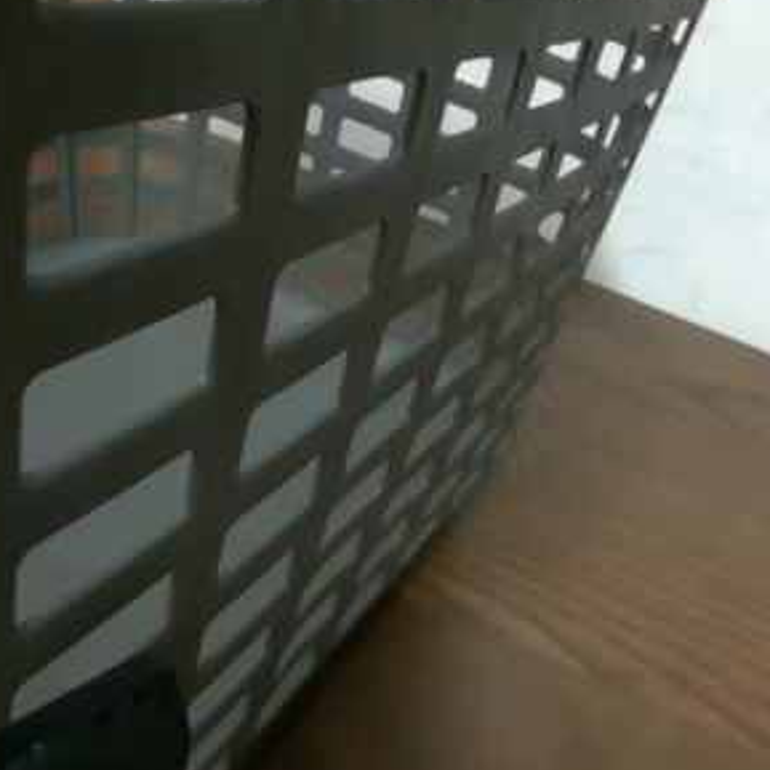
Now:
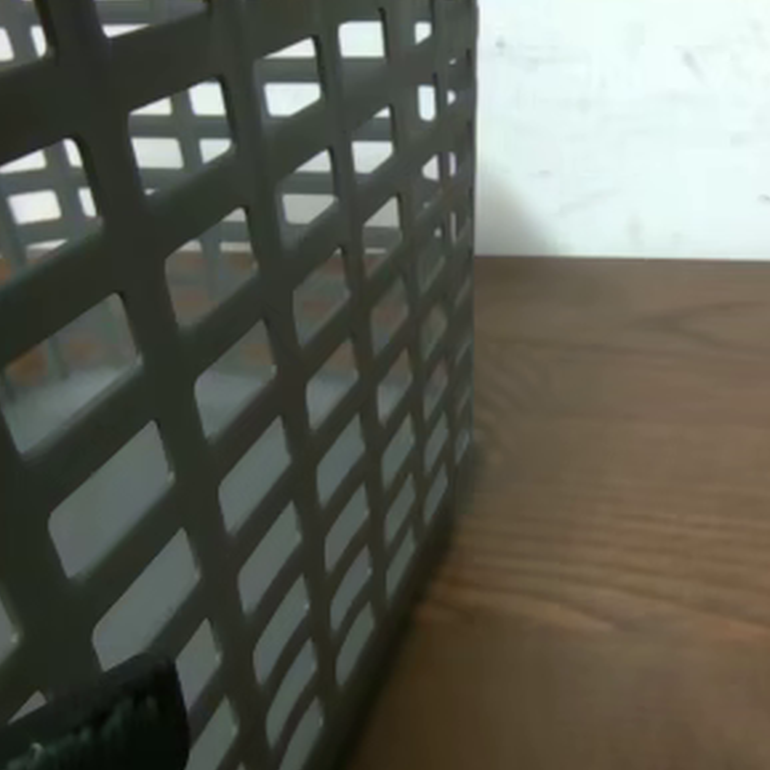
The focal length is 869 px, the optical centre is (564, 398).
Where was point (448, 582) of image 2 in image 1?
[440, 570]
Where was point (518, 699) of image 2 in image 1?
[478, 707]
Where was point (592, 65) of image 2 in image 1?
[717, 130]
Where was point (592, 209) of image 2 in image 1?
[665, 260]
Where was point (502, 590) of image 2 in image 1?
[488, 595]
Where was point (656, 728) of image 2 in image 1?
out of view
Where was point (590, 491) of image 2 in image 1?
[592, 529]
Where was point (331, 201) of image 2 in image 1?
[527, 196]
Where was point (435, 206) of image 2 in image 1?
[582, 224]
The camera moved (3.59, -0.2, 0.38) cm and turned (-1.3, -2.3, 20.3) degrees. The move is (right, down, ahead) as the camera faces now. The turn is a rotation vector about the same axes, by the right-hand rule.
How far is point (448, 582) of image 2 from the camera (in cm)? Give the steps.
Same point in image 1: (440, 570)
Lens distortion: small
Without the rotation = (440, 570) rotated by (1.3, 2.3, -20.3) degrees = (538, 575)
Disparity in x = 538 - 448 = 90 px
Pixels from centre = 538 - 564 = -26 px
Depth = (focal length × move right - pixels from centre × move ahead) / disparity = (869 × 3.59 - (-26) × 0.38) / 90 = (3119.71 - (-9.88)) / 90 = 3129.59 / 90 = 34.8 cm
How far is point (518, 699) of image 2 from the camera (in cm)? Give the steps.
Same point in image 1: (478, 707)
Lens distortion: small
Without the rotation = (478, 707) rotated by (1.3, 2.3, -20.3) degrees = (621, 690)
Disparity in x = 621 - 518 = 103 px
Pixels from centre = 621 - 564 = 57 px
Depth = (focal length × move right - pixels from centre × move ahead) / disparity = (869 × 3.59 - 57 × 0.38) / 103 = (3119.71 - 21.66) / 103 = 3098.05 / 103 = 30.1 cm
